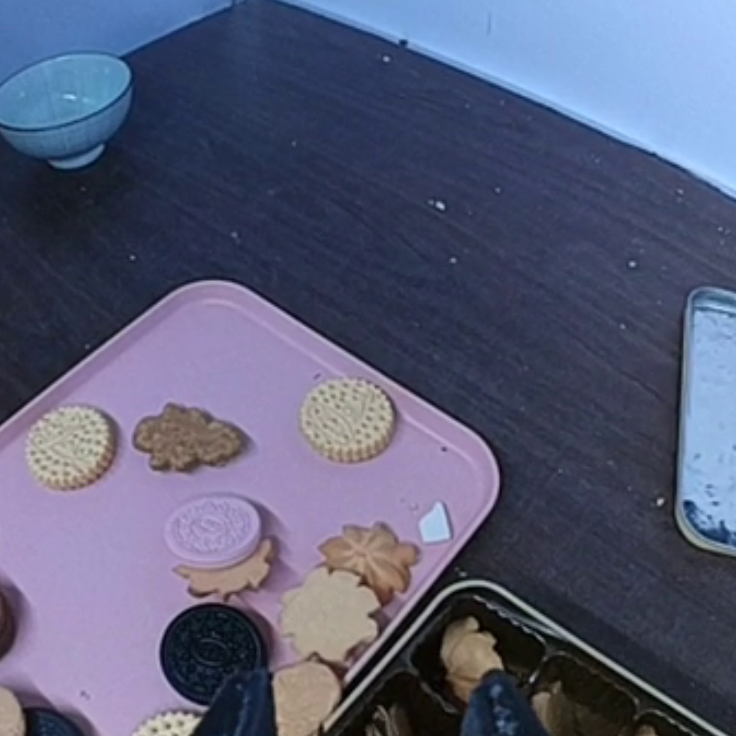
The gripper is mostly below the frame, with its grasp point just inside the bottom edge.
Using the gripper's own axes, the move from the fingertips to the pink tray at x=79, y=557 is 13.4 cm to the left, 15.2 cm down and 18.4 cm forward.
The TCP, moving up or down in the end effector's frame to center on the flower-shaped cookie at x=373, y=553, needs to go 14.3 cm down.
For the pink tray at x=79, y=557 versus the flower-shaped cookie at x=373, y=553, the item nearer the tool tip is the flower-shaped cookie.
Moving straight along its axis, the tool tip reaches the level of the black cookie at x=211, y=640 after 14.6 cm.
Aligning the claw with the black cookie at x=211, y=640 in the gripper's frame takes 6.4 cm to the left and 16.0 cm down.
